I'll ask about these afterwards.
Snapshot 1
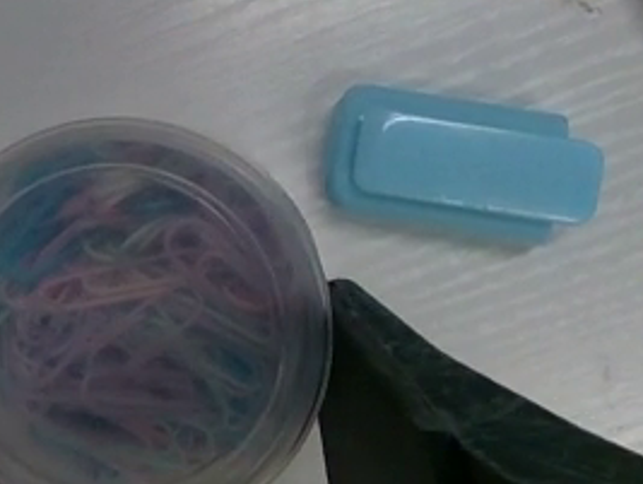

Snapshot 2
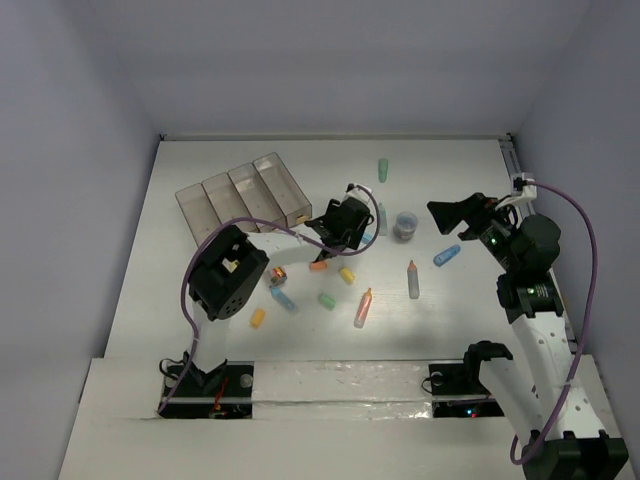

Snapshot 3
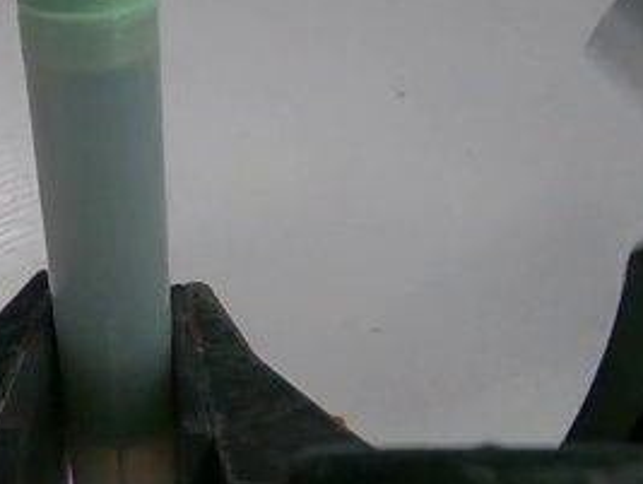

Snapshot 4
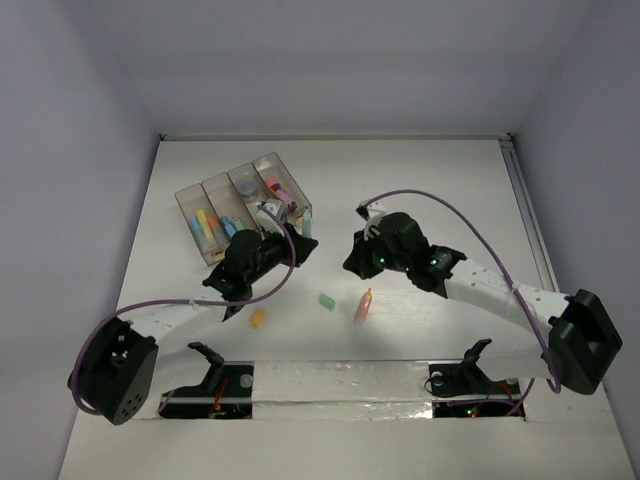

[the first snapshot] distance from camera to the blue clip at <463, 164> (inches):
6.5
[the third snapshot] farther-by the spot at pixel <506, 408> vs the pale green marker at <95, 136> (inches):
12.9
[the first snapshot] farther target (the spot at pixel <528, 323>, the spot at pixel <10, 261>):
spot at pixel <528, 323>
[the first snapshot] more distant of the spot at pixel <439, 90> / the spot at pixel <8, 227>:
spot at pixel <439, 90>
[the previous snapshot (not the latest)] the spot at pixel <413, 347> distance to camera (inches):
15.9
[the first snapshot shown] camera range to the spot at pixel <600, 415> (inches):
7.3
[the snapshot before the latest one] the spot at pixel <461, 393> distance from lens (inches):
16.2
